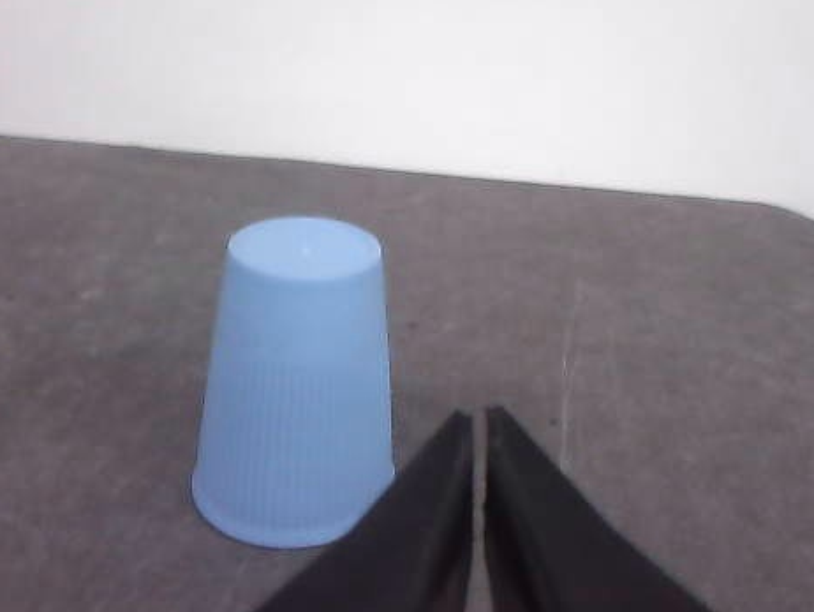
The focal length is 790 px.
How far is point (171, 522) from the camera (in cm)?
31.2
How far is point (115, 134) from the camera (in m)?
0.716
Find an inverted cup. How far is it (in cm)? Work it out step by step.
Pixel: (298, 381)
Opposite edges: (293, 217), (293, 547)
Size in pixels = 547 - 217 = 330 px
Physical size ≈ 12.8 cm
Depth = focal length · physical size / size in pixels = 790 · 12.8 / 330 = 30.6 cm
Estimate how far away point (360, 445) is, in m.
0.312
